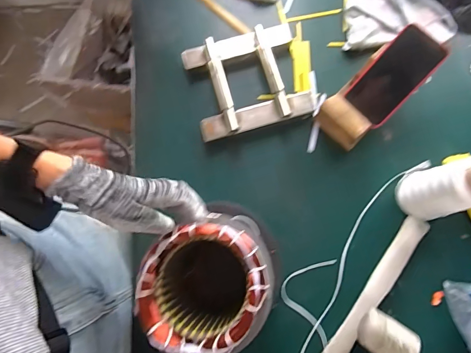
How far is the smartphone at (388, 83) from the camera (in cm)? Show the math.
Edge pixels: (357, 111), (432, 37)
Real span across the line of sight: about 17.2 cm
Span in the image = sqrt((432 - 357)^2 + (111 - 37)^2) = 105 px
Focal length: about 350 px
Distance = focal length * real span / span in the image = 350 * 17.2 / 105 = 57.3 cm
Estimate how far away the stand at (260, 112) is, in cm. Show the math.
Edge pixels: (200, 125), (316, 94)
Real span across the line of sight: about 21.3 cm
Span in the image = sqrt((316 - 200)^2 + (125 - 94)^2) = 120 px
Distance = focal length * real span / span in the image = 350 * 21.3 / 120 = 62.1 cm
